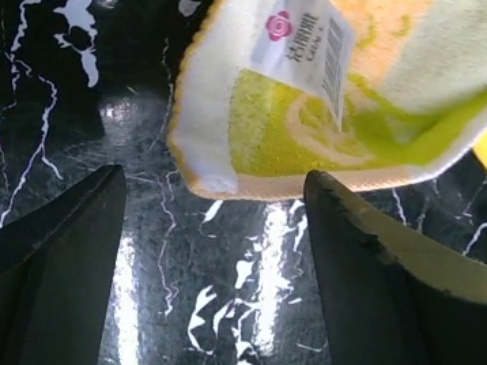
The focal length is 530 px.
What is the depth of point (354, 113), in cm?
17.4
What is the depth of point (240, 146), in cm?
16.0
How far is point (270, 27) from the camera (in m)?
0.153
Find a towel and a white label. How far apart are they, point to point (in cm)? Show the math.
Towel: at (446, 0), depth ≈ 16.0 cm
White label: at (305, 44), depth ≈ 16.0 cm
Difference across the image ≈ 4.5 cm
Depth difference = 16.0 - 16.0 = 0.0 cm
Total distance = √(difference across the image² + depth difference²) = √(4.5² + 0.0²) = 4.5 cm
